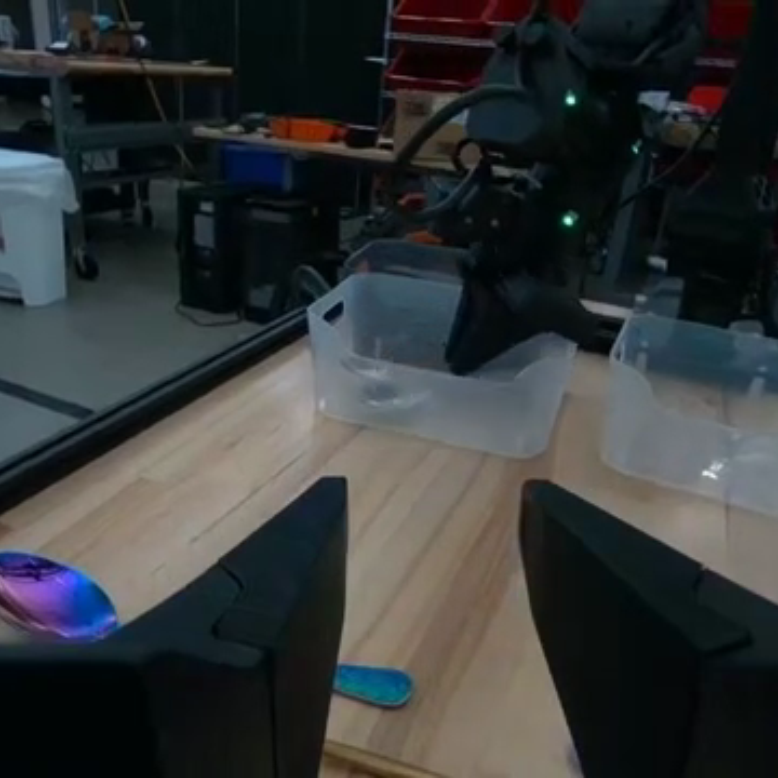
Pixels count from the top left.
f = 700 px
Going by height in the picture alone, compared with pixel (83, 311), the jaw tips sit lower.
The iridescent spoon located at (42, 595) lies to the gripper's left.
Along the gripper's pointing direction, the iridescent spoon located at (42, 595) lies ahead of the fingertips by 6 in.
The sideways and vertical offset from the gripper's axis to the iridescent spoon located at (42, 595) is 6 in left and 5 in down.
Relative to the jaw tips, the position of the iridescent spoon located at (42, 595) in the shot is lower.
